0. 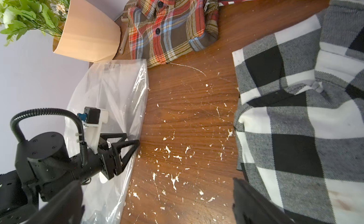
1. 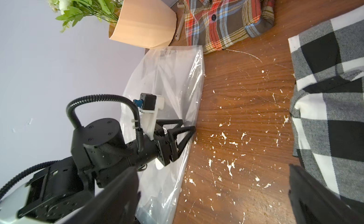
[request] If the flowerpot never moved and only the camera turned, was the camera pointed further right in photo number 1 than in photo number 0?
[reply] no
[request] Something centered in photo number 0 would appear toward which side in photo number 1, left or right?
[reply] right
